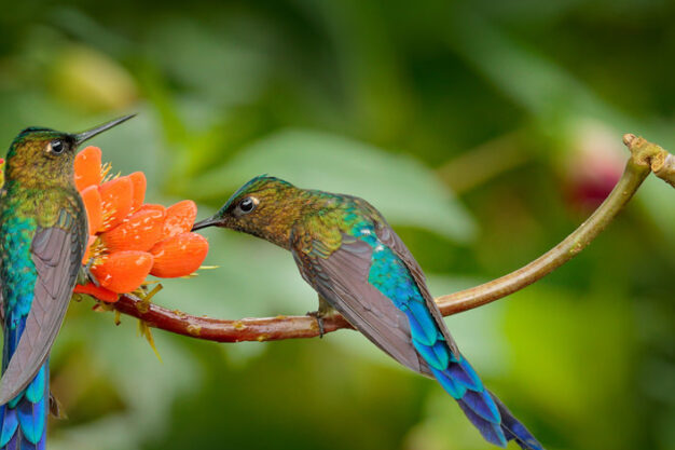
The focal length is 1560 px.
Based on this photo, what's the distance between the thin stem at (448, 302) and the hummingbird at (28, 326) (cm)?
13.4 centimeters
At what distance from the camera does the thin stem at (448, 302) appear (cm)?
49.1 centimeters
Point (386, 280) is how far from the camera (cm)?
50.9 centimeters
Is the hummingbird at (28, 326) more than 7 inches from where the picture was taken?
yep
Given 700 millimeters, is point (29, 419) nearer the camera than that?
yep
